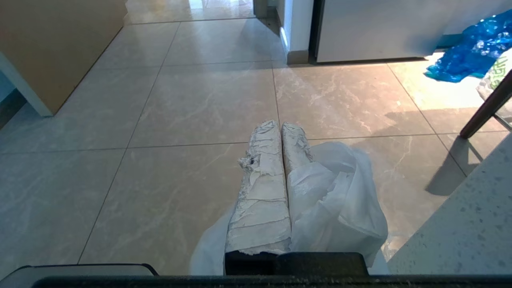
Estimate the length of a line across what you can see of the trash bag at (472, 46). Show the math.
True size ≈ 21.7 cm
Opposite edges: (462, 36), (492, 65)
Size in pixels = √((492 - 462)² + (65 - 36)²) = 42 px
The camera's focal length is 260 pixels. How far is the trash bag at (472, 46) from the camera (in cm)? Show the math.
Depth = focal length · true size / size in pixels = 260 · 21.7 / 42 = 134.3 cm
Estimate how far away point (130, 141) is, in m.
1.068
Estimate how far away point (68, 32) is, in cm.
131.1
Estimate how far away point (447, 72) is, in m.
1.300
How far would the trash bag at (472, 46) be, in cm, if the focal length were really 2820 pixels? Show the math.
Depth = focal length · true size / size in pixels = 2820 · 21.7 / 42 = 1457.0 cm
